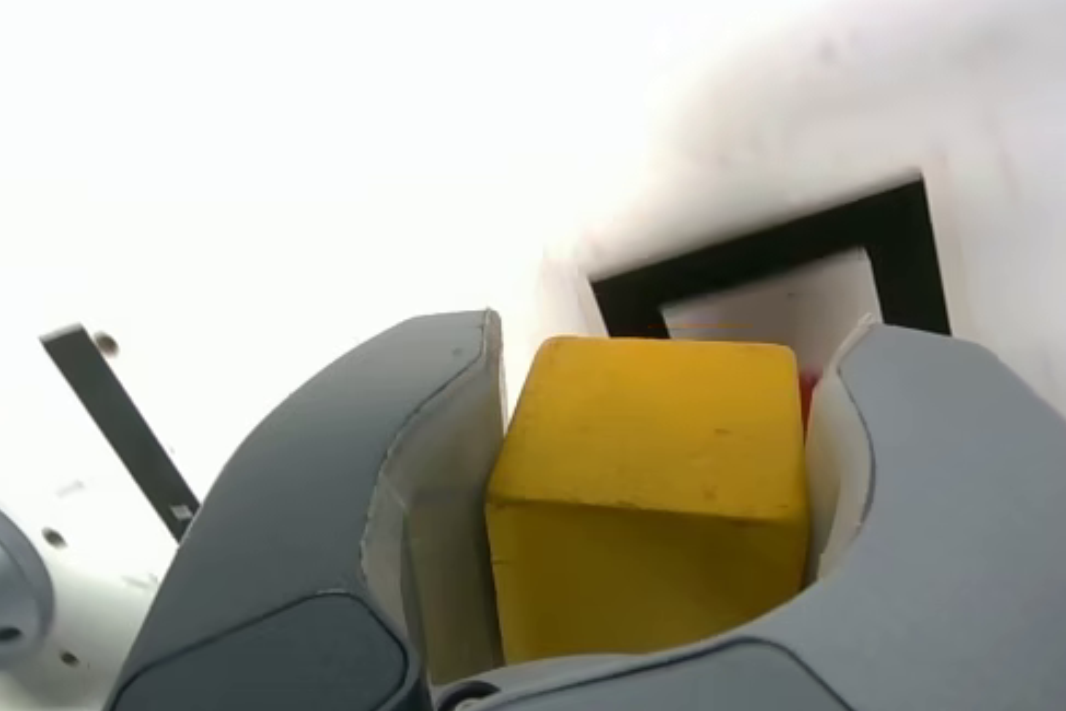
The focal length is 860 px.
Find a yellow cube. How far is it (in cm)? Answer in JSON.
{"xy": [646, 486], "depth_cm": 10.5}
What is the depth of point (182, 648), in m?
0.072
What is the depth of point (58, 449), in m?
0.323
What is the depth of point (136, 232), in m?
0.276
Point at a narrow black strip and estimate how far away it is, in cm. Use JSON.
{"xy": [82, 364], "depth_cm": 30.3}
